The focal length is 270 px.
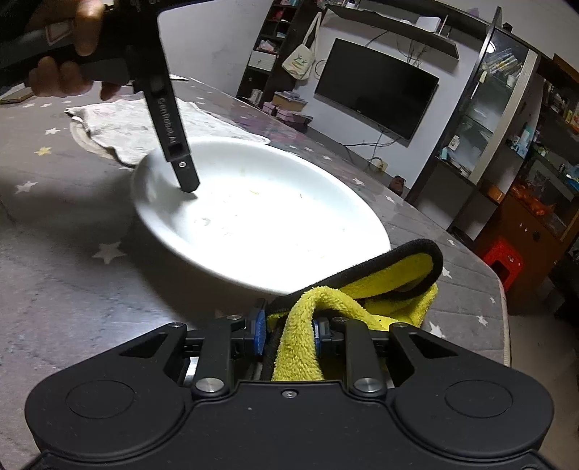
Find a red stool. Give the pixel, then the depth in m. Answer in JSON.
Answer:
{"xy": [503, 257], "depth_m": 1.434}

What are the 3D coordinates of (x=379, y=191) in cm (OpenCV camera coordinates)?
(16.5, -8.9, 47.3)

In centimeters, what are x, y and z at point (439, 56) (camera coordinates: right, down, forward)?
(121.3, -148.3, 156.0)

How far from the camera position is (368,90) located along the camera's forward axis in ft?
6.608

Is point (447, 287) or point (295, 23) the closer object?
point (447, 287)

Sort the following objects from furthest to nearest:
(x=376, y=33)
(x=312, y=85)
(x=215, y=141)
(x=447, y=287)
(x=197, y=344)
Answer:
(x=312, y=85), (x=376, y=33), (x=447, y=287), (x=215, y=141), (x=197, y=344)

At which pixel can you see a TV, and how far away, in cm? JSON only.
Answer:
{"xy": [376, 87], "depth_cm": 195.6}

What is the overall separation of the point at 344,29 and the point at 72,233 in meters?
2.762

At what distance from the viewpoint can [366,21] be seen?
174.7 cm

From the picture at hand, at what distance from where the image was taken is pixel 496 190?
4.905 feet

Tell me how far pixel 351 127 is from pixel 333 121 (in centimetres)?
19.8

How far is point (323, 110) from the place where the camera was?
2365 mm

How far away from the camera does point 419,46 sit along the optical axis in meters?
1.625

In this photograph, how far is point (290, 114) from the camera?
2.280 meters

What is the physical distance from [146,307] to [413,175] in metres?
2.274

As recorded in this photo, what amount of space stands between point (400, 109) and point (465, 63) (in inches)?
28.82

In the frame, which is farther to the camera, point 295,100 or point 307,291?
point 295,100

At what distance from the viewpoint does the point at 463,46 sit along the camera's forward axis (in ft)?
4.538

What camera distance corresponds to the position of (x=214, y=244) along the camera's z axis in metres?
0.200
